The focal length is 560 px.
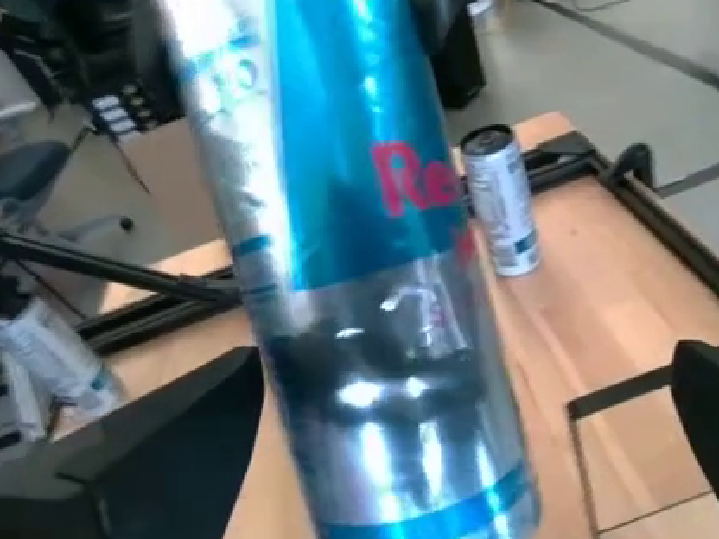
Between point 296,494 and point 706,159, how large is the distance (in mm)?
2022

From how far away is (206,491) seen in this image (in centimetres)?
8.7

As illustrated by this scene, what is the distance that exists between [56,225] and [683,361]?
3630mm

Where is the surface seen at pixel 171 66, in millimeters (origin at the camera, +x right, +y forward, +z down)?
(-36, 113, -39)

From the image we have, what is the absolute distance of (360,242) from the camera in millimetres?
100

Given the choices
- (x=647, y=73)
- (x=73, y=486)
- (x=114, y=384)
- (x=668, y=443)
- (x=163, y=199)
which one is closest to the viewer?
(x=73, y=486)

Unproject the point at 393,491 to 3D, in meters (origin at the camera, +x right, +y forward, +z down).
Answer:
(0.006, 0.103, 0.041)

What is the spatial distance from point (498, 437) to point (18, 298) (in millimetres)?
632

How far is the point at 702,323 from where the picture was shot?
46.2 centimetres

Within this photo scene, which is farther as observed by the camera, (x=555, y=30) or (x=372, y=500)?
(x=555, y=30)

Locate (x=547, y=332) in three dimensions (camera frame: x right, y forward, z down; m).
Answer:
(0.179, 0.520, 0.060)

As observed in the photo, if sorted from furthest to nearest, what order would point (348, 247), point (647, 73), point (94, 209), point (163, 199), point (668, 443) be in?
point (94, 209) → point (647, 73) → point (163, 199) → point (668, 443) → point (348, 247)

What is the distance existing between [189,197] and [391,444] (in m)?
2.039

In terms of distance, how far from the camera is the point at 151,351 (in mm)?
727

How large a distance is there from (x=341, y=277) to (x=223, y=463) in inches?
1.44

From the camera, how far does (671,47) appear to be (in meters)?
2.639

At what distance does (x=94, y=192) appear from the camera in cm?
347.2

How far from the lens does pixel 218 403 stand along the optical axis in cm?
8.9

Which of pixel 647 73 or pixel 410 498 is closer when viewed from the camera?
pixel 410 498

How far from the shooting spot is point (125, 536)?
2.66 inches

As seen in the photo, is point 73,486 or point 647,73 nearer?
point 73,486

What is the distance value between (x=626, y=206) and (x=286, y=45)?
604 mm

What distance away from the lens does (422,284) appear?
0.102 metres
